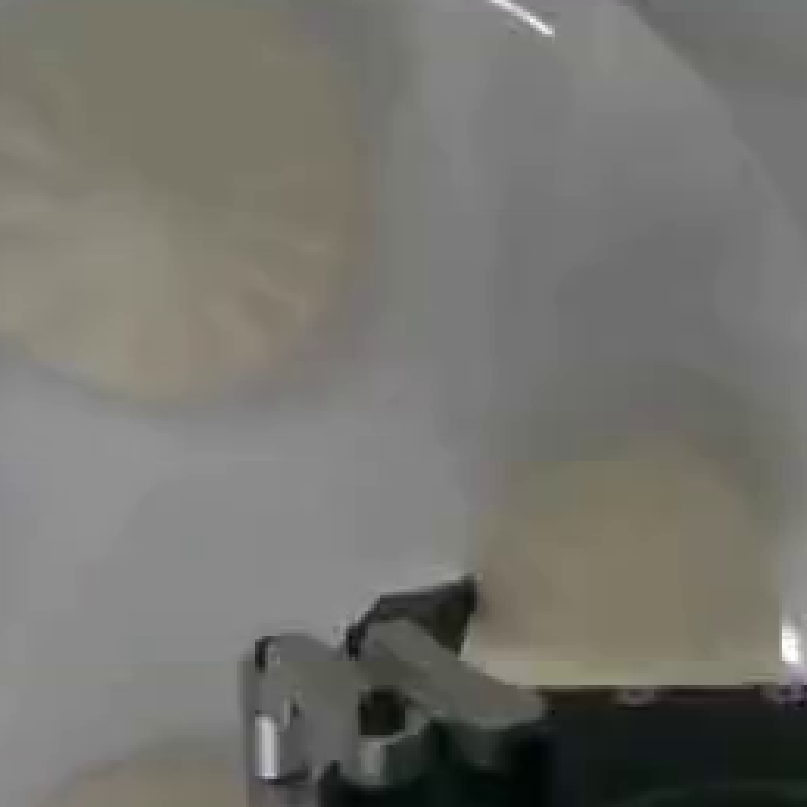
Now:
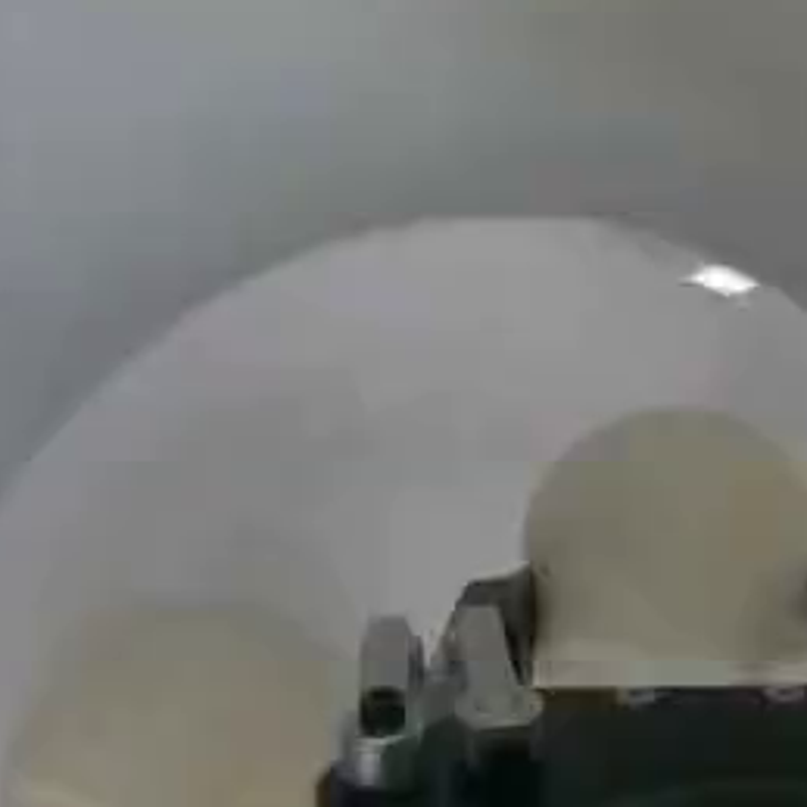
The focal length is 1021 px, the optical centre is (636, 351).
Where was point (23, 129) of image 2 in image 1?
out of view
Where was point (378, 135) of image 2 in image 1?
out of view
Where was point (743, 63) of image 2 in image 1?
out of view
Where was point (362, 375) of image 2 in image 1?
out of view
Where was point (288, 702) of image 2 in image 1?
out of view
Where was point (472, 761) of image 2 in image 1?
on the gripper
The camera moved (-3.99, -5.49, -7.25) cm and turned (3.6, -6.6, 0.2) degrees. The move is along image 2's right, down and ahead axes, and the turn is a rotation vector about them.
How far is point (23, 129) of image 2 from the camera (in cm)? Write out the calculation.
In image 1: out of view, so can't triangulate
Depth by eye ≈ 26.8 cm
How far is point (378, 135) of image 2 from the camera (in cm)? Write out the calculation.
In image 1: out of view, so can't triangulate
Depth by eye ≈ 28.9 cm
